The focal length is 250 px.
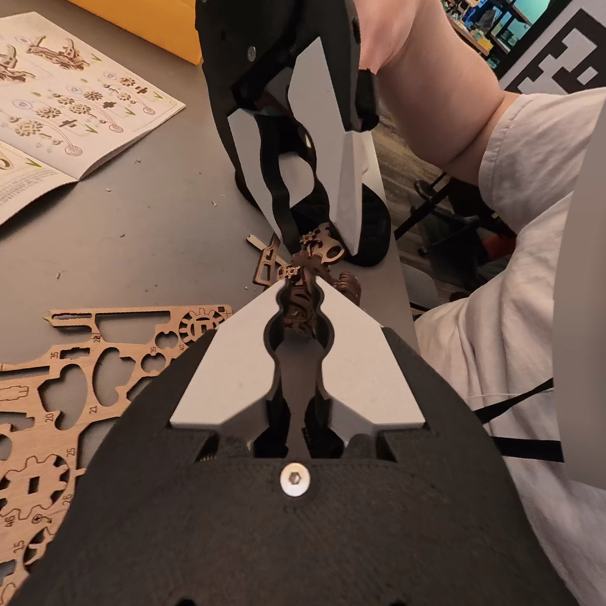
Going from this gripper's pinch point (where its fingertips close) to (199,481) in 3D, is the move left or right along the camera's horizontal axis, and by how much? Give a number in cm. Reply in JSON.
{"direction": "left", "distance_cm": 2.0}

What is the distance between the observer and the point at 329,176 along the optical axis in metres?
0.136

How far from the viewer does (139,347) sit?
0.149 meters

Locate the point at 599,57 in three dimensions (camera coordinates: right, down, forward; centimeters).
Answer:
(51.1, -42.3, 43.8)

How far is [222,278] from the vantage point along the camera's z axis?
7.75 inches

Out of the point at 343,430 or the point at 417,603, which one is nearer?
the point at 417,603

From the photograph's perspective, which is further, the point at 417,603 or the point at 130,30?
the point at 130,30

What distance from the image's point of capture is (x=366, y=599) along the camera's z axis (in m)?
0.037

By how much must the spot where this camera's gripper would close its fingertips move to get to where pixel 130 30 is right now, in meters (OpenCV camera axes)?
(-0.189, -0.286, 0.127)

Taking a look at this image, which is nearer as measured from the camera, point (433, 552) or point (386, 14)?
point (433, 552)

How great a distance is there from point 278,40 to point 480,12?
615.6 centimetres

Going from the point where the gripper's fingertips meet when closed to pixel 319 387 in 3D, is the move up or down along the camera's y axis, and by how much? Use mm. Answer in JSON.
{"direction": "down", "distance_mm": 39}

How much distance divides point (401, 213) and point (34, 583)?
82.13 inches

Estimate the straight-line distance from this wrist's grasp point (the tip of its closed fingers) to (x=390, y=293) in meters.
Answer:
0.156

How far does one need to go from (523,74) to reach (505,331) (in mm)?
628

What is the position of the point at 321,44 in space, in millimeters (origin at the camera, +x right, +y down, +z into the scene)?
(8, -117, 115)

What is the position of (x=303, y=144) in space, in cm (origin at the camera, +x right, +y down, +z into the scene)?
(0.0, -11.1, 17.8)

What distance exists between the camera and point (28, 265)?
0.147m

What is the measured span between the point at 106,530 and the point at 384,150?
8.884 feet

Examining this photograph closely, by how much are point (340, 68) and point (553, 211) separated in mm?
263

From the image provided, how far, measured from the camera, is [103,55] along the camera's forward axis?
248mm

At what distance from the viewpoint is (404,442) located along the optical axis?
0.060 m

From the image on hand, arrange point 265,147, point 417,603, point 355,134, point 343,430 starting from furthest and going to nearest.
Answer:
point 265,147, point 355,134, point 343,430, point 417,603

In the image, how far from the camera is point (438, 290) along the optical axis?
1.610 metres

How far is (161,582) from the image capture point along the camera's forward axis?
39 millimetres

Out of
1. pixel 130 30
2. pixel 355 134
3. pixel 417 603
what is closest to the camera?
pixel 417 603

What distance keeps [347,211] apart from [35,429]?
18.5 centimetres
